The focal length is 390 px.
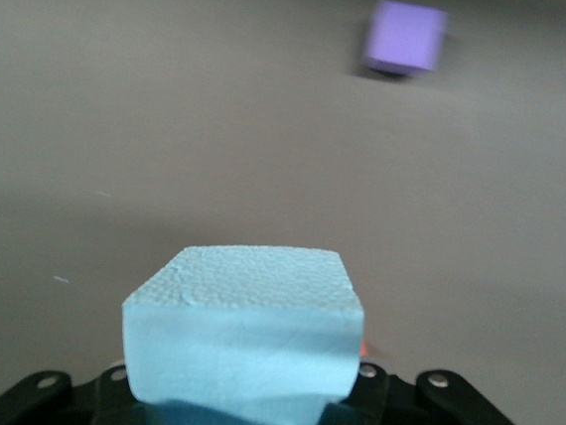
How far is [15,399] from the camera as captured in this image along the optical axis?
0.102m

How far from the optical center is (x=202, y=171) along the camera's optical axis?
0.512 m

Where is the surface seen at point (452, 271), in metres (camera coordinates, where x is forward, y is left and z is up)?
(0.513, -0.224, -0.078)

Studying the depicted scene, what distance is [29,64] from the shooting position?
0.502 metres

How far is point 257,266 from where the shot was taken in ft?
0.454

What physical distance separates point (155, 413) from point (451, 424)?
0.072 m

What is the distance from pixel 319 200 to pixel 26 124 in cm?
41.7

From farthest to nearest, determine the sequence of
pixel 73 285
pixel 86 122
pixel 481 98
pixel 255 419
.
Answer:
pixel 73 285
pixel 86 122
pixel 481 98
pixel 255 419

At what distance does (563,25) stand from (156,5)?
0.488 meters

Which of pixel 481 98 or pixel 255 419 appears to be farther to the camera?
pixel 481 98

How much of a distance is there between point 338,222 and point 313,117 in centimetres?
14.1

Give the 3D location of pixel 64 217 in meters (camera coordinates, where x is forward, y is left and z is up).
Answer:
(0.542, 0.314, -0.008)

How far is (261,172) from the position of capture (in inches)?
19.94

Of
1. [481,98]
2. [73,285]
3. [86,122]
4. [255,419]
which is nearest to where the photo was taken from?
[255,419]

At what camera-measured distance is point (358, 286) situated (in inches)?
20.74

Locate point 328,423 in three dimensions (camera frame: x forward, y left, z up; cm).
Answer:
(8.9, -1.0, -4.8)

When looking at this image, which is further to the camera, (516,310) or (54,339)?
(54,339)

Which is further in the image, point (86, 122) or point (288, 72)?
point (86, 122)

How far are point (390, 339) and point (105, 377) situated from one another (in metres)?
0.489

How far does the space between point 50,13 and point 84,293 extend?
38.8cm

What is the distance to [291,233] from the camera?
52.0 centimetres

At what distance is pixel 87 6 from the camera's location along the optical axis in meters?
0.481

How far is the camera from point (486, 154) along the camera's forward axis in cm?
48.0
